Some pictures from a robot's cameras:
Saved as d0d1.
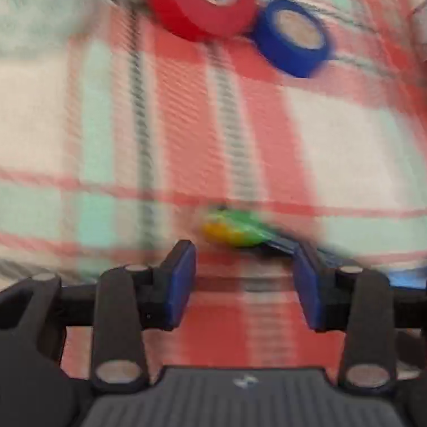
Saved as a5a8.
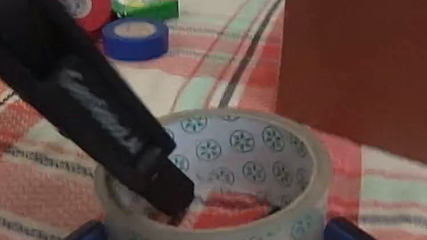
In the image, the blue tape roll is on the left.
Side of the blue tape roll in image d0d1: right.
